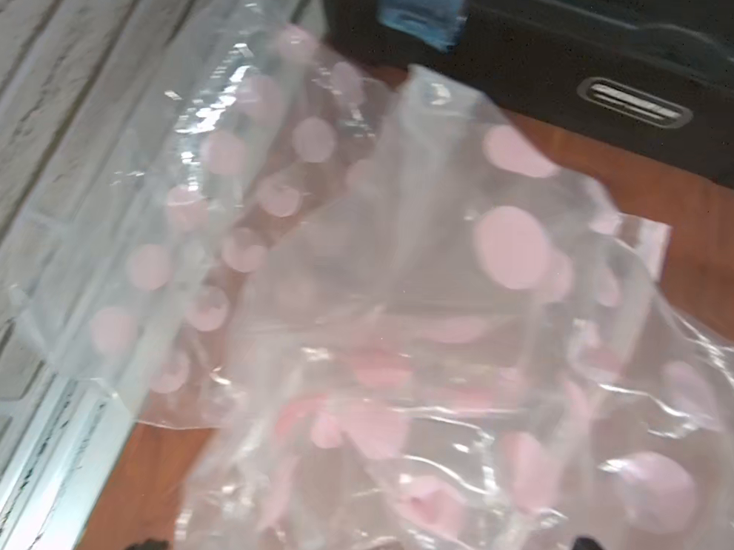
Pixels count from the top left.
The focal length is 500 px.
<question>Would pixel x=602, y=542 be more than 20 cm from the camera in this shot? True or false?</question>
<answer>true</answer>
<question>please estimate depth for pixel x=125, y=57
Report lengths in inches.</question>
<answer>11.7</answer>
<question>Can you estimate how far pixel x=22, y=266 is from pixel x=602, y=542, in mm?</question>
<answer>359</answer>
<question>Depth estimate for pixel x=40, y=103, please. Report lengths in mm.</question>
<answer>257</answer>
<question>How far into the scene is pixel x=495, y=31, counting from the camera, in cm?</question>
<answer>27.1</answer>
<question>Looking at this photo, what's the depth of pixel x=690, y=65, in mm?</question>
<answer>240</answer>
